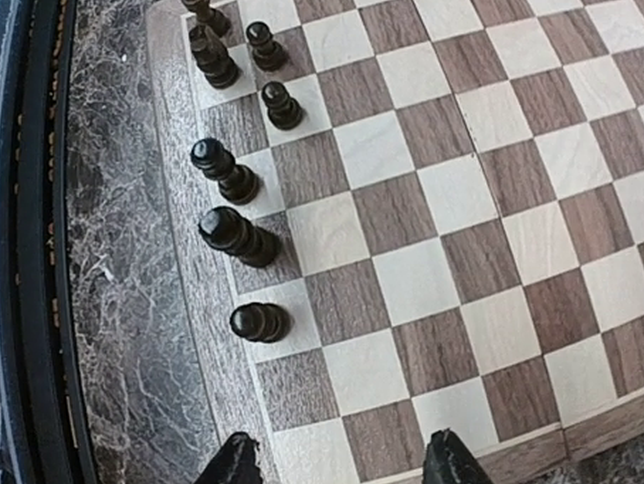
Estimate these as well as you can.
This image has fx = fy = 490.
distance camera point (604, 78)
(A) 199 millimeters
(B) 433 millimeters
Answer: A
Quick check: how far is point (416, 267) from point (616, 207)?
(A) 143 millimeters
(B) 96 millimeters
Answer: B
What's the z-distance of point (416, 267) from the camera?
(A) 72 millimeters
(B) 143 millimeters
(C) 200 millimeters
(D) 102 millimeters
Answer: C
